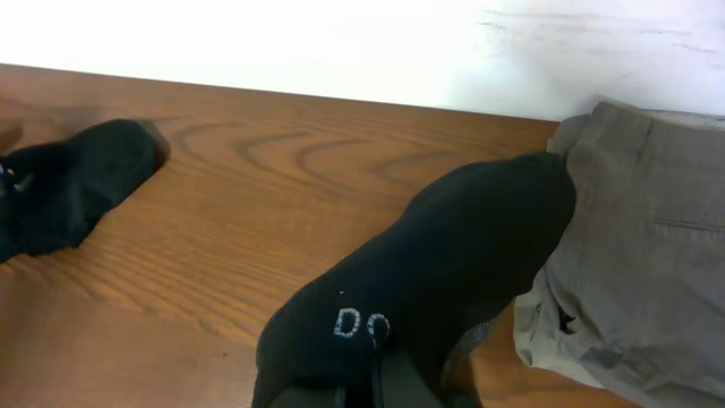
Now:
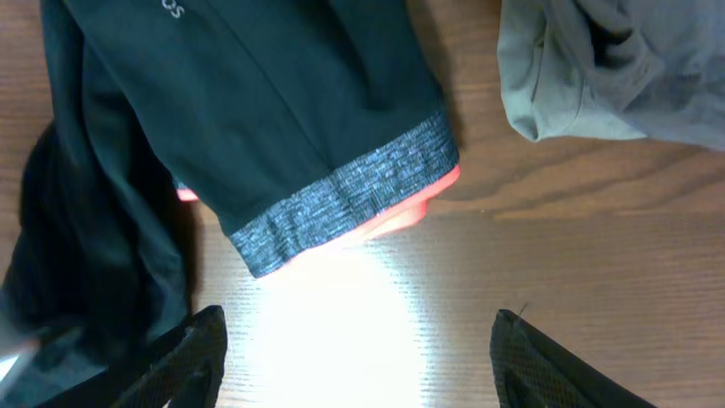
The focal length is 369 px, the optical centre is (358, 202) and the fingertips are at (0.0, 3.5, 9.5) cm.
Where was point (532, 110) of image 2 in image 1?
[530, 347]
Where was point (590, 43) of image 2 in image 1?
[558, 318]
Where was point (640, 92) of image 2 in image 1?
[586, 352]
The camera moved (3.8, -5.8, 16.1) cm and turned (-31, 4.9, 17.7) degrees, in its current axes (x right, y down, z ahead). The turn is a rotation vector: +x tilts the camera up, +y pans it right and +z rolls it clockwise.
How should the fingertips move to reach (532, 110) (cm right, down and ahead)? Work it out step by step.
Same point in image 1: (530, 347)
Lens distortion: small
With the camera's turn undone = (530, 347) rotated by (31, -4.9, -17.7) degrees = (493, 91)
Disparity in x = 493 − 532 = -39 px
Pixels from centre = 493 − 358 = 135 px
Depth = (focal length × move right − pixels from centre × move ahead) ÷ disparity = (369 × 3.8 − 135 × 16.1) ÷ (-39) = (1402.2 − 2173.5) ÷ (-39) = -771.3 ÷ (-39) = 19.8 cm
Right of the camera = (x − centre x) × depth ÷ focal length = (532 − 358) × 19.8 ÷ 369 = 9.3 cm
Down from the camera = (y − centre y) × depth ÷ focal length = (110 − 202) × 19.8 ÷ 369 = -4.9 cm
Offset = (right, down, depth) − fingertips = (9.3, -4.9, 19.8) − (0.0, 3.5, 9.5) = (9.3, -8.4, 10.3) cm
Between the fingers? no
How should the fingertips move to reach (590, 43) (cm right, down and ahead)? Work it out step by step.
Same point in image 1: (558, 318)
Lens distortion: small
With the camera's turn undone = (558, 318) rotated by (31, -4.9, -17.7) degrees = (517, 55)
Disparity in x = 517 − 590 = -73 px
Pixels from centre = 517 − 358 = 159 px
Depth = (focal length × move right − pixels from centre × move ahead) ÷ disparity = (369 × 3.8 − 159 × 16.1) ÷ (-73) = (1402.2 − 2559.9) ÷ (-73) = -1157.7 ÷ (-73) = 15.9 cm
Right of the camera = (x − centre x) × depth ÷ focal length = (590 − 358) × 15.9 ÷ 369 = 10.0 cm
Down from the camera = (y − centre y) × depth ÷ focal length = (43 − 202) × 15.9 ÷ 369 = -6.9 cm
Offset = (right, down, depth) − fingertips = (10.0, -6.9, 15.9) − (0.0, 3.5, 9.5) = (10.0, -10.4, 6.4) cm
Between the fingers? no
